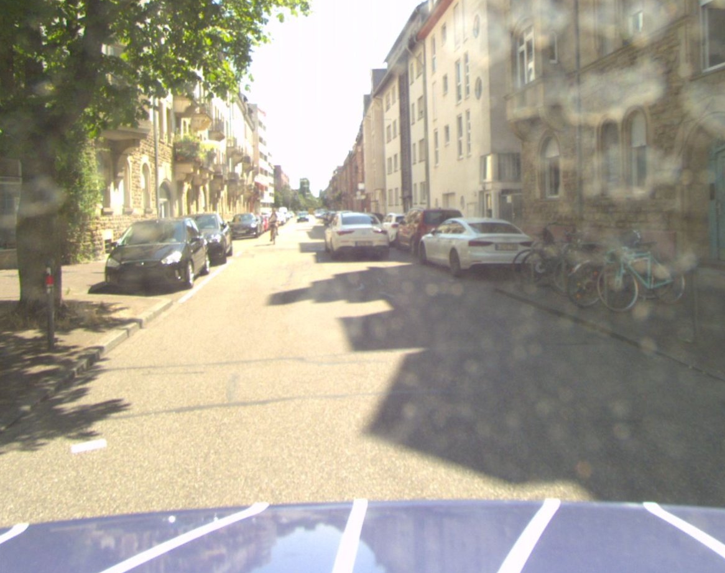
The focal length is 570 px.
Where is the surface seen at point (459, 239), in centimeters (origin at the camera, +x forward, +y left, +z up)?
(1329, -228, 113)

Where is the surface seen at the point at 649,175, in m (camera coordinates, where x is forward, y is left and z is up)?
(13.22, -6.82, 2.65)

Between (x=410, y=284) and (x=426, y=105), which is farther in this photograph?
(x=426, y=105)

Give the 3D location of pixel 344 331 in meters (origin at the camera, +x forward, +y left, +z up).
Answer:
(8.06, 0.24, -0.60)

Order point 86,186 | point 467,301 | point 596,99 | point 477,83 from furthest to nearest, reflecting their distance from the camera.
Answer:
point 477,83 > point 86,186 > point 596,99 > point 467,301

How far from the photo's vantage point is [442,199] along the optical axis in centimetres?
3229

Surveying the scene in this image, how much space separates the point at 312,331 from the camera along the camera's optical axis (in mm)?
8144

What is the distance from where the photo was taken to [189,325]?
9.00 meters

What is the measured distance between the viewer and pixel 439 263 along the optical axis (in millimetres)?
14477

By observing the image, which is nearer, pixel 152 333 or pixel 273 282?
pixel 152 333

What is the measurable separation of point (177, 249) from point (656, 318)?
9.40 m

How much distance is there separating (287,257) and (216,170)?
27170mm

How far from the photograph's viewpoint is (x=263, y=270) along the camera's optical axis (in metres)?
16.2

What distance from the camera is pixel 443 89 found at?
1207 inches

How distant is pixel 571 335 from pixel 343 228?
10.7 meters

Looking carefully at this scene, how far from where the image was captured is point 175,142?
30.7 meters

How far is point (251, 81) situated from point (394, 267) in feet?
23.9

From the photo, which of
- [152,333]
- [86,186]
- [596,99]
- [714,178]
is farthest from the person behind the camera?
[86,186]

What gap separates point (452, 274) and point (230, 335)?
21.7 feet

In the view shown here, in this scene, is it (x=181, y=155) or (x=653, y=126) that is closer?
(x=653, y=126)

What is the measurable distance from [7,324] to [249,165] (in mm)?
65458

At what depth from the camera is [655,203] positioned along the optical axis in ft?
42.9

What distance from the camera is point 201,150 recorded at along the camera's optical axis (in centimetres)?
3181
